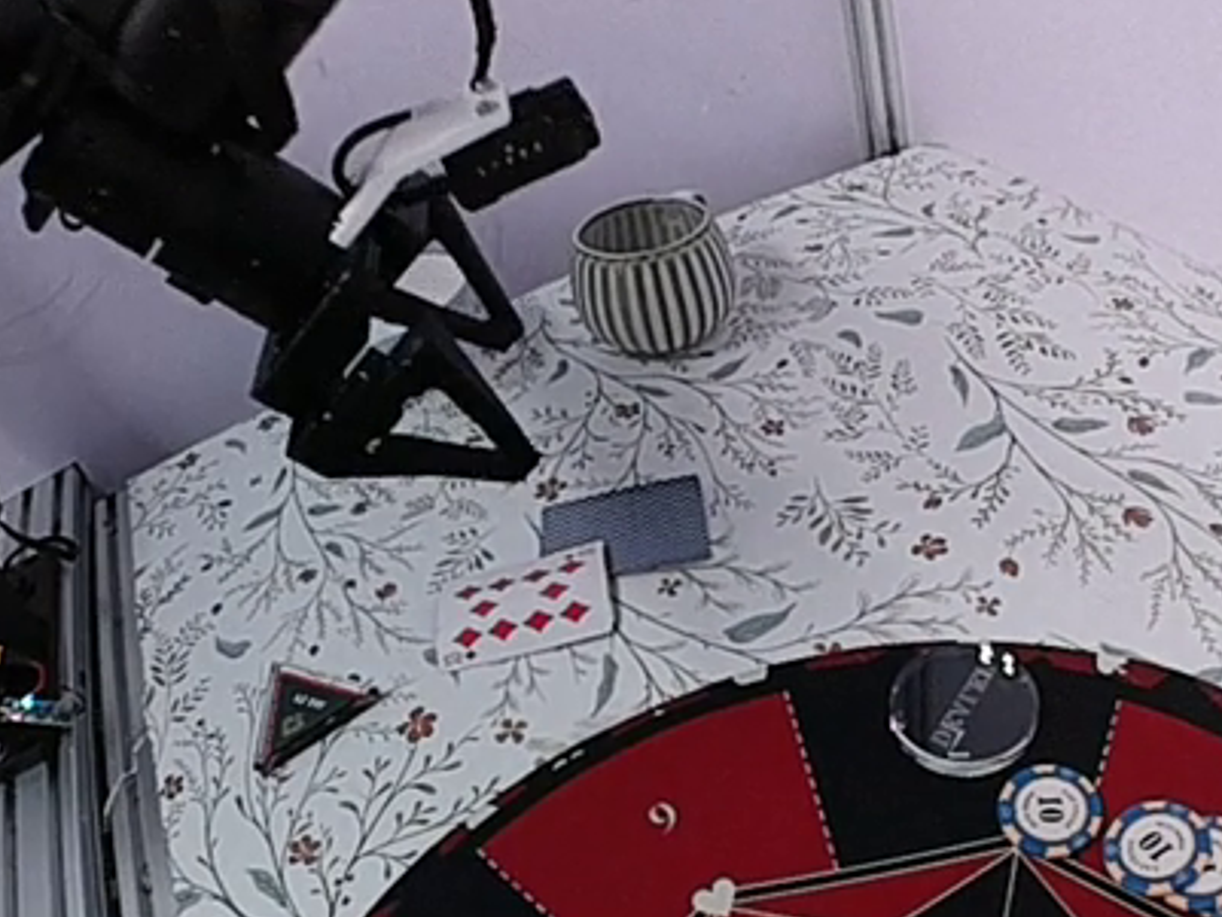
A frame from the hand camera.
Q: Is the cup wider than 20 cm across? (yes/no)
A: no
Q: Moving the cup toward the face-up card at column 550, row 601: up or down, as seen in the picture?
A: down
